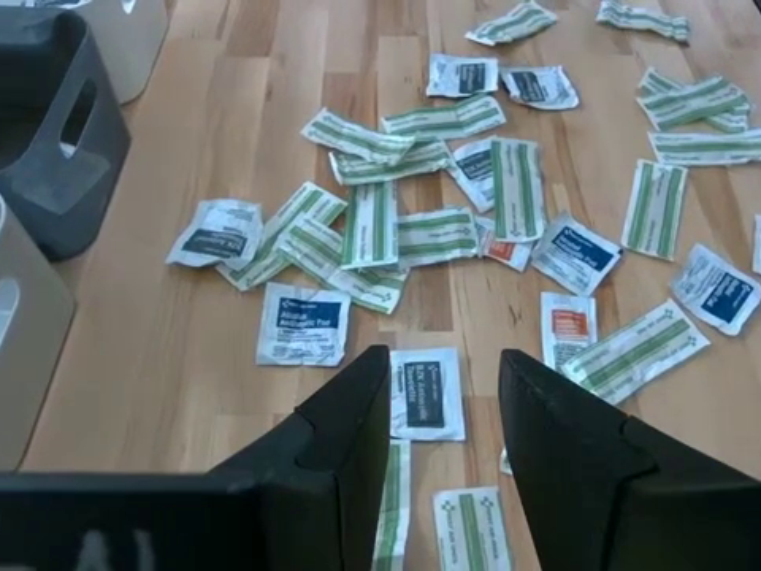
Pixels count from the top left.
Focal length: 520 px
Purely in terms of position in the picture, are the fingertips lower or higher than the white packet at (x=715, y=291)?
lower

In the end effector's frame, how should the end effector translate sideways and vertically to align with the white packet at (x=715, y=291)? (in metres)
0.182 to the right / 0.054 down

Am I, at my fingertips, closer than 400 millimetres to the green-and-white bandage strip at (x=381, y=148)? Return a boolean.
true

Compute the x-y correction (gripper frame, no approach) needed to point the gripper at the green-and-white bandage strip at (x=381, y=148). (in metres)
0.030 to the left / 0.025 up

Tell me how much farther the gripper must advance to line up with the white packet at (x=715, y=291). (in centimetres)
20.4

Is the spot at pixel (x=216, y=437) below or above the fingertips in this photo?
below

